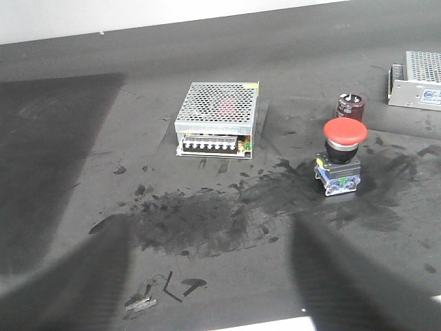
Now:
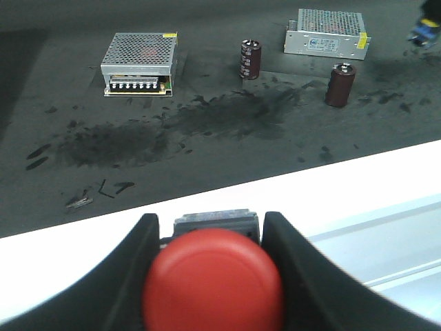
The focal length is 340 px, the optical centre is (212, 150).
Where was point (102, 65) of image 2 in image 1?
[176, 122]
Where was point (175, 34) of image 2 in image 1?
[256, 85]
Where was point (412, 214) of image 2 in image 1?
out of view
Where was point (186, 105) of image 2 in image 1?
[268, 172]
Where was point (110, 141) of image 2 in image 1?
[180, 216]
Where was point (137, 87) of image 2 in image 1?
[212, 147]
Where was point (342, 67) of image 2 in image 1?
out of view
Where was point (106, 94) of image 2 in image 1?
[178, 153]
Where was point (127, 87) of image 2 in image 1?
[202, 147]
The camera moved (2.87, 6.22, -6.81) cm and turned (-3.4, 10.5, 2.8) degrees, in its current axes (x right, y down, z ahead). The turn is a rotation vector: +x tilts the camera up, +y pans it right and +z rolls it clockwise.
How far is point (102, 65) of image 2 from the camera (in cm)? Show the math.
Match in image 1: (176, 122)
Lens distortion: small
Corrected for the turn = (176, 122) rotated by (3.4, -10.5, -2.8) degrees = (109, 104)
Disparity in y = 104 − 65 = 39 px
Pixels from centre = 104 − 150 = -46 px
Depth = (focal length × move down − pixels from centre × move ahead) ÷ disparity = (340 × 6.22 − (-46) × (-6.81)) ÷ 39 = (2114.8 − 313.26) ÷ 39 = 1801.54 ÷ 39 = 46.2 cm
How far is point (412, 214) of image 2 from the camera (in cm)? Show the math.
Match in image 1: out of view, so can't triangulate
Estimated depth ≈ 35.0 cm
